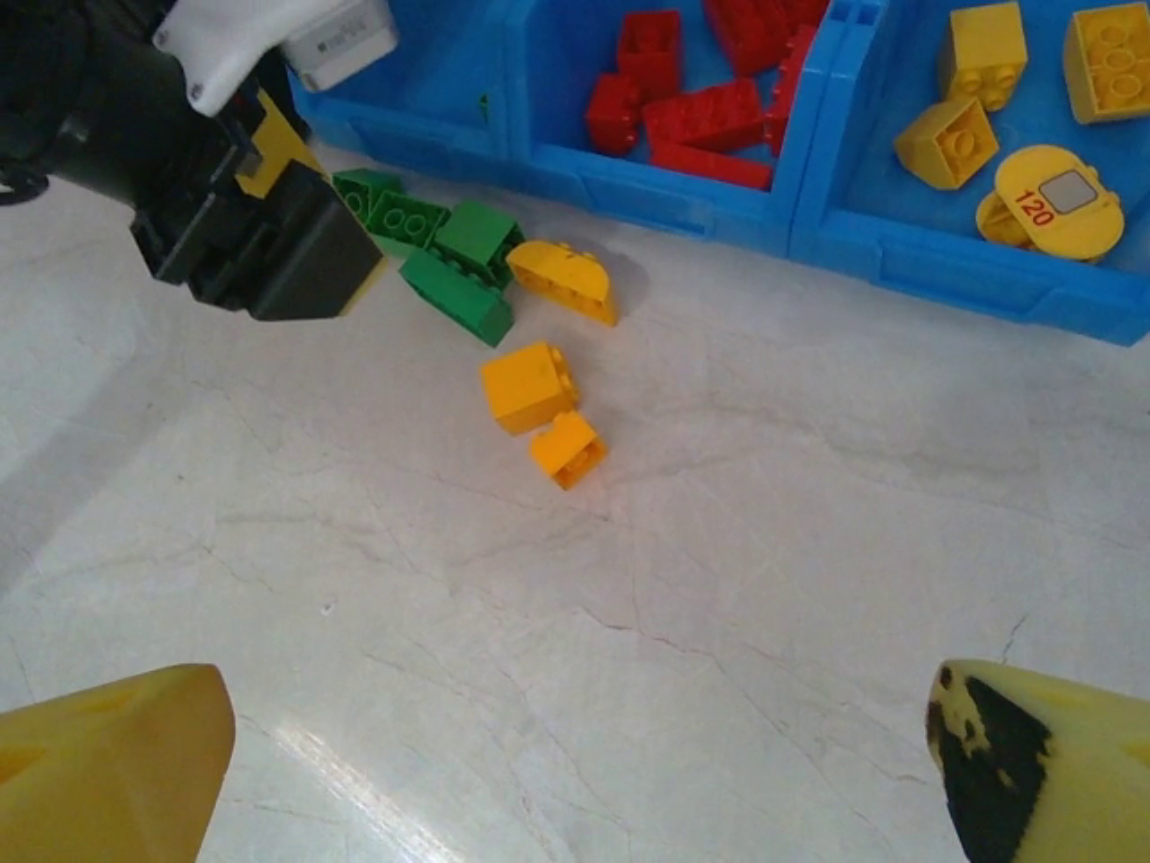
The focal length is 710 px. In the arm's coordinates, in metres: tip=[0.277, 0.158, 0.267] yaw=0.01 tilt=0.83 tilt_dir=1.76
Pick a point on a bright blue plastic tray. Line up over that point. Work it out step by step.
Bright blue plastic tray: at (852, 214)
Where the gripper would land: (681, 694)
Offset right in the image ≈ 0.095 m
Offset up in the image ≈ 0.205 m
Image right, in the arm's axes = (cos(yaw), sin(yaw)) = (cos(0.01), sin(0.01)) = (1.000, 0.010)
Image up, in the arm's axes = (-sin(yaw), cos(yaw)) = (-0.010, 1.000)
Move = offset right × image right + offset up × image up = 0.095 × (1.000, 0.010) + 0.205 × (-0.010, 1.000) = (0.093, 0.206) m
Target = tip + move = (0.277, 0.158) + (0.093, 0.206) = (0.370, 0.364) m
Distance to move = √(0.093² + 0.206²) = 0.226 m
Lined up before the move (within 0.02 m)? 0.226 ≥ 0.02, so no
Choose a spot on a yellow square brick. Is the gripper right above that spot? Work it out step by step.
Yellow square brick: at (529, 385)
Where the gripper would land: (681, 694)
Offset right in the image ≈ -0.066 m
Offset up in the image ≈ 0.149 m
Image right, in the arm's axes = (cos(yaw), sin(yaw)) = (cos(0.01), sin(0.01)) = (1.000, 0.010)
Image up, in the arm's axes = (-sin(yaw), cos(yaw)) = (-0.010, 1.000)
Move = offset right × image right + offset up × image up = -0.066 × (1.000, 0.010) + 0.149 × (-0.010, 1.000) = (-0.067, 0.148) m
Target = tip + move = (0.277, 0.158) + (-0.067, 0.148) = (0.210, 0.306) m
Distance to move = √((-0.067)² + 0.148²) = 0.162 m
Lined up (within 0.02 m)? 0.162 ≥ 0.02, so no
